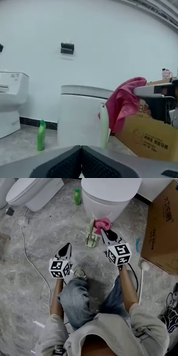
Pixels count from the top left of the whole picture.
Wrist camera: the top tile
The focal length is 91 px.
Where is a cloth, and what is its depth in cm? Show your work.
Pixel: (125, 100)
Opposite edges: (112, 92), (137, 112)
Size in the image = √((137 - 112)² + (112 - 92)²) = 32 px
Real size ≈ 9.3 cm
Depth = focal length × real size / size in the image = 91 × 9.3 / 32 = 26.4 cm
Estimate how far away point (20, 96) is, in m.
0.79
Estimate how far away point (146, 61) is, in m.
1.21
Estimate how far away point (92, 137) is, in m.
0.39
